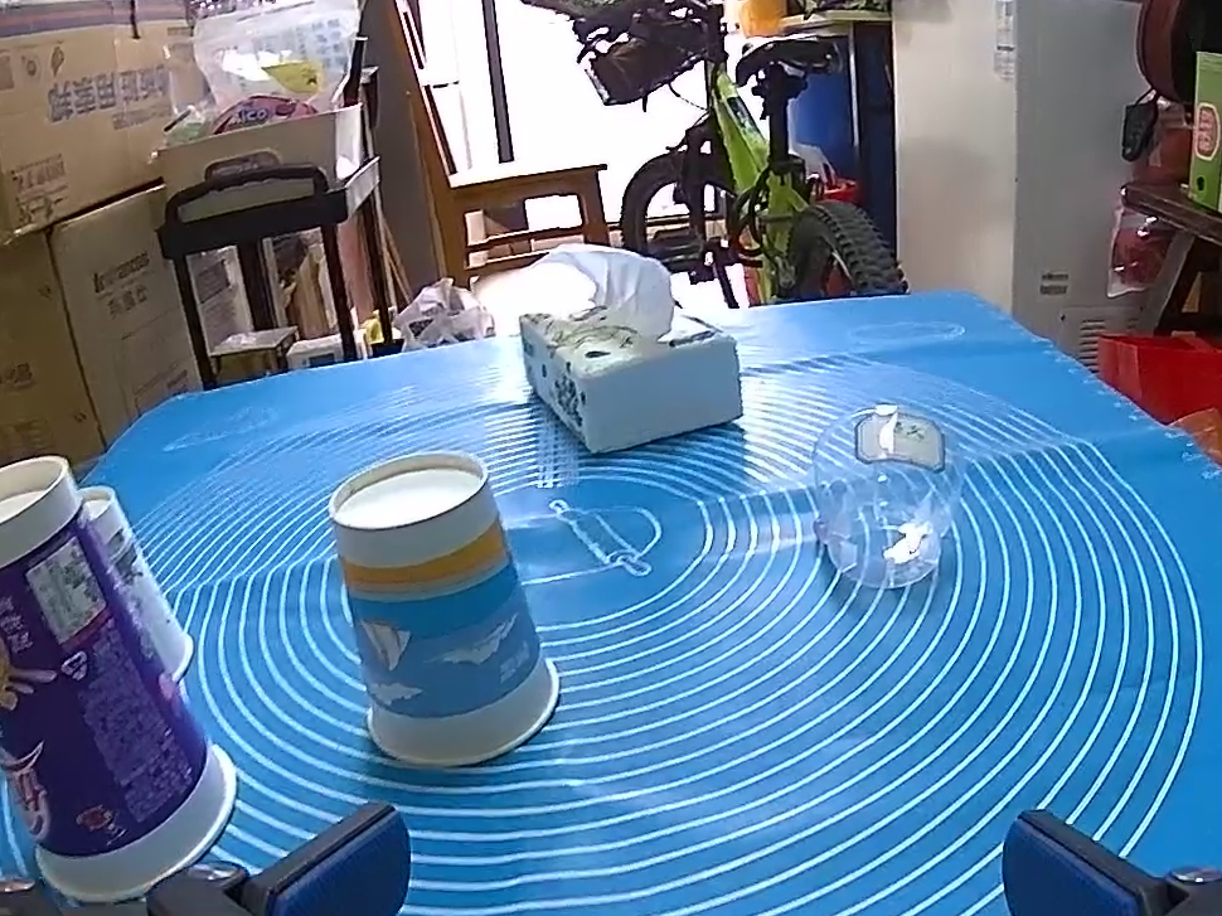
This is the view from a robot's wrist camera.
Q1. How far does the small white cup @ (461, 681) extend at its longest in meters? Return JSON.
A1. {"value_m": 0.10}

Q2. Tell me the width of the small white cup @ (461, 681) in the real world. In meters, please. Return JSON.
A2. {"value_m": 0.06}

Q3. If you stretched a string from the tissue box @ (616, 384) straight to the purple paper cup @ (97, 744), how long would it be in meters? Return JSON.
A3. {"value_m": 0.32}

